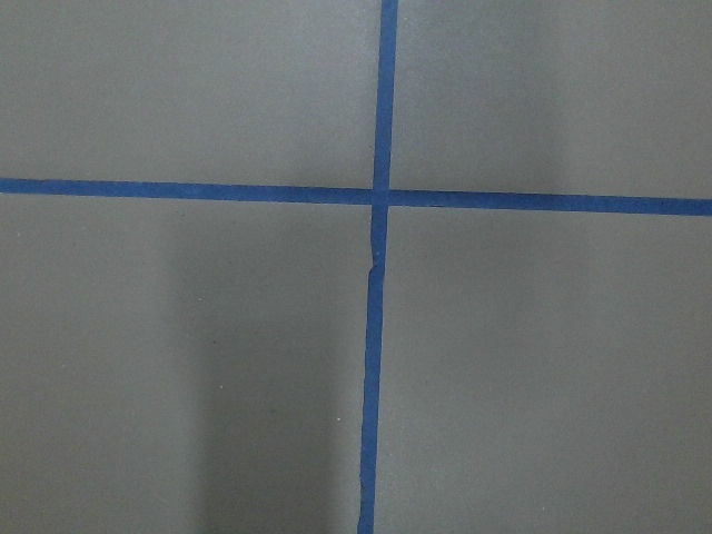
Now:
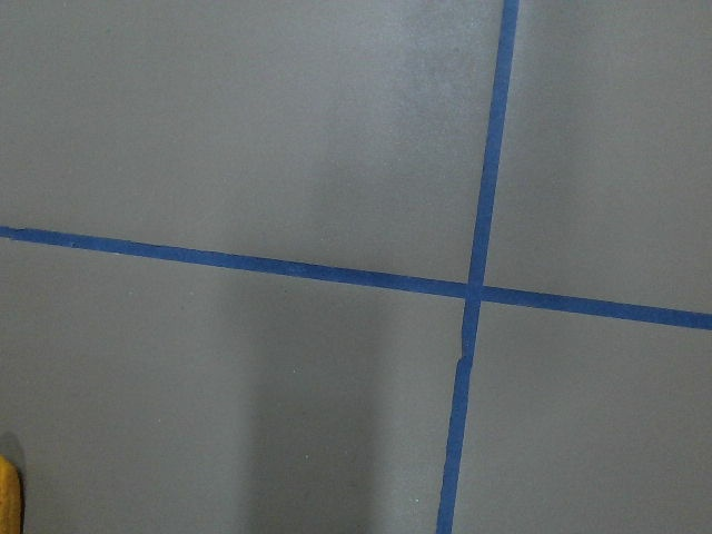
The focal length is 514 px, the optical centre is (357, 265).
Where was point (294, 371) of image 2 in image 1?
[200, 299]
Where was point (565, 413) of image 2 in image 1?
[483, 313]
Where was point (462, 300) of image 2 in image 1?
[368, 207]
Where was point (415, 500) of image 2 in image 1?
[338, 419]
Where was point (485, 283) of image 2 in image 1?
[391, 186]
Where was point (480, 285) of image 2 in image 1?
[385, 189]
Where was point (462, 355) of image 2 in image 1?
[373, 264]
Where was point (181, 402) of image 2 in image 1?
[86, 343]
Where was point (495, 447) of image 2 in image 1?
[415, 356]
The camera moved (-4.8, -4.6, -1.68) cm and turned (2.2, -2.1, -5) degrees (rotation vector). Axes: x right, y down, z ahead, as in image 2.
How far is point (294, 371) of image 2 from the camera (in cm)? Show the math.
Same point in image 1: (200, 299)
Lens distortion: small
Corrected for the turn = (200, 299) rotated by (-2.2, 2.1, 5) degrees = (217, 305)
Disparity in x = 217 − 294 = -77 px
Pixels from centre = 217 − 357 = -140 px
Depth = (focal length × move right − pixels from centre × move ahead) / disparity = (514 × (-4.8) − (-140) × (-1.68)) / (-77) = (-2467.2 − 235.2) / (-77) = -2702.4 / (-77) = 35.1 cm
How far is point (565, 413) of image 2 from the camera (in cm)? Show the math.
Same point in image 1: (483, 313)
Lens distortion: small
Corrected for the turn = (483, 313) rotated by (-2.2, 2.1, 5) degrees = (498, 345)
Disparity in y = 345 − 413 = -68 px
Pixels from centre = 345 − 265 = 80 px
Depth = (focal length × move down − pixels from centre × move ahead) / disparity = (514 × (-4.6) − 80 × (-1.68)) / (-68) = (-2364.4 − (-134.4)) / (-68) = -2230 / (-68) = 32.8 cm
